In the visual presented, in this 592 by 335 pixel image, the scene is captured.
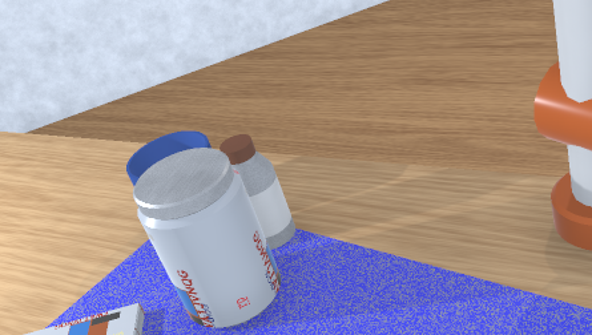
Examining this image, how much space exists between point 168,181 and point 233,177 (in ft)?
0.17

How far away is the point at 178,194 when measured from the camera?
1.992 ft

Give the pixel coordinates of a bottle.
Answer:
[261, 189]

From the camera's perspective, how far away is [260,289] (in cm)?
65.8

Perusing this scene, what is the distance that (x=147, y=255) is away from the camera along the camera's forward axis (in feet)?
2.62

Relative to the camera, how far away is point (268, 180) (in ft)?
2.34

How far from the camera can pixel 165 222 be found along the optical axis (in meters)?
0.61

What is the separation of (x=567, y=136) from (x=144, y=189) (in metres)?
0.33

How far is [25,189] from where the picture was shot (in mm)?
997

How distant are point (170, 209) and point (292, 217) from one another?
0.603 ft

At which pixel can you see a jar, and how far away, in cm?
(208,237), 61.4 cm

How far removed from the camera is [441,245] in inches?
26.67

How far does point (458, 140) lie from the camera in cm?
226.5

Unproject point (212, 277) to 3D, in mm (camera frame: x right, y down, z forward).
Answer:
(-68, 89, 633)

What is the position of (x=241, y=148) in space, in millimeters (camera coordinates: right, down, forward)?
(-48, -17, 699)
